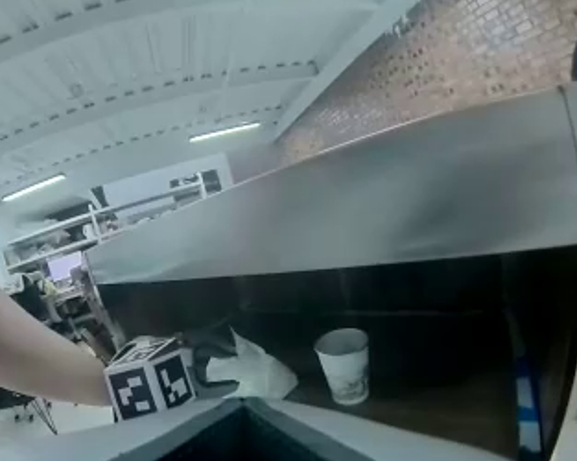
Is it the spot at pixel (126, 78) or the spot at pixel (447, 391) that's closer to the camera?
spot at pixel (447, 391)
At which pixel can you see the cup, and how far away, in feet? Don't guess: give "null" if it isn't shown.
(343, 364), 1.1 ft
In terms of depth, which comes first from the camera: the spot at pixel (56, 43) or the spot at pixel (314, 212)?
spot at pixel (314, 212)
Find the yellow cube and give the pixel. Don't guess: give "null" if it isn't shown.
null
